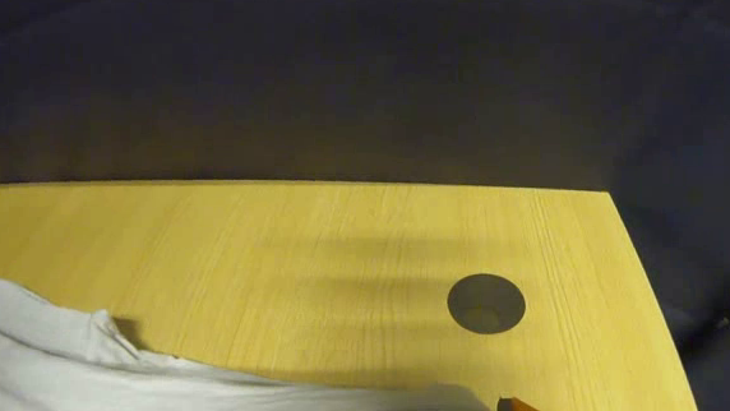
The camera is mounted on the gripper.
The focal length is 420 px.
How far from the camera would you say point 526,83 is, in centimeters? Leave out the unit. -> 26.2
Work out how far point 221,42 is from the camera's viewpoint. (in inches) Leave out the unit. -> 10.3
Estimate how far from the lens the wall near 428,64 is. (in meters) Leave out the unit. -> 0.263
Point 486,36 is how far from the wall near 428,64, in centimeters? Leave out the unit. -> 4.6
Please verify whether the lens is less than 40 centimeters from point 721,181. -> Yes.
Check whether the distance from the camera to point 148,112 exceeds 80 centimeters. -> No.
